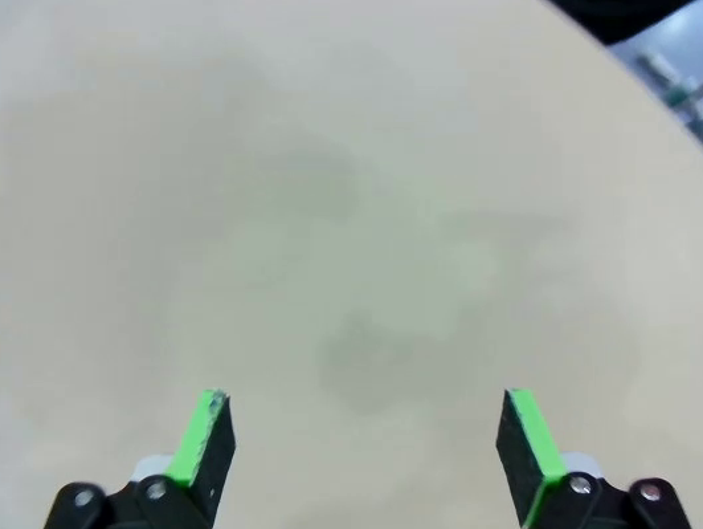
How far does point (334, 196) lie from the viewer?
0.294 metres

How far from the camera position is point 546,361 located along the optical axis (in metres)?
0.295

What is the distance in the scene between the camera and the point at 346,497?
0.895ft

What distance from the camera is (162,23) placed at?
11.68 inches

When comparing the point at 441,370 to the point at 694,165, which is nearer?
the point at 441,370

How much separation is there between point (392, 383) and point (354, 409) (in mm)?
28

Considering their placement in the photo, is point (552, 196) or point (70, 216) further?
point (552, 196)

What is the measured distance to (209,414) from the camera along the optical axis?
12.1 centimetres

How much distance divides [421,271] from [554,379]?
11.7 cm

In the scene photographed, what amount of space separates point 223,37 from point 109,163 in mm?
116

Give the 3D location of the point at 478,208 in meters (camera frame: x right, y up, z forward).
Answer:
(0.083, 0.036, 0.303)

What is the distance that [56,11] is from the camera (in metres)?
0.290

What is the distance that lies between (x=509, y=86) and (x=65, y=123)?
316mm

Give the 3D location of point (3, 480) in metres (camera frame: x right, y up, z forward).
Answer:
(-0.246, -0.152, 0.249)

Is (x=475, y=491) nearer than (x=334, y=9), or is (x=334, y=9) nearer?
(x=475, y=491)

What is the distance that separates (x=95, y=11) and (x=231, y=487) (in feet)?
1.155

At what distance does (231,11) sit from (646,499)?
0.354 meters

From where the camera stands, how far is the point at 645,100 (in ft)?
1.098

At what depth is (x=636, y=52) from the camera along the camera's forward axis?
1.421m

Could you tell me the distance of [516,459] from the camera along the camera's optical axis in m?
0.116

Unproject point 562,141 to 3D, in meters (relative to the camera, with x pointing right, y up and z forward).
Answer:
(0.153, 0.090, 0.317)
